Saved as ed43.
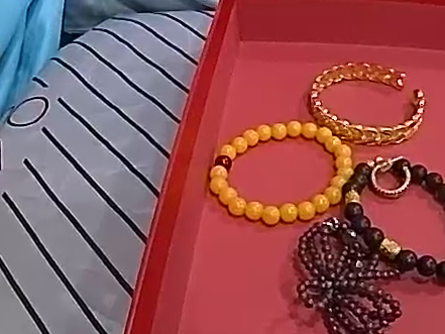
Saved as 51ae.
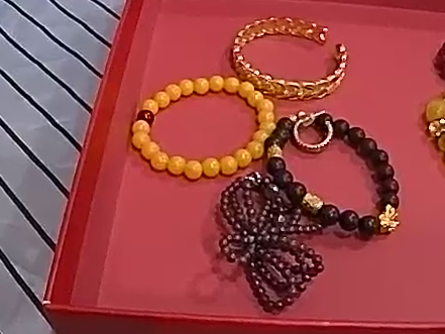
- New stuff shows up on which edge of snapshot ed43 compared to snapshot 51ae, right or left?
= left
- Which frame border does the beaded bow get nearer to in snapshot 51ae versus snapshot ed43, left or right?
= left
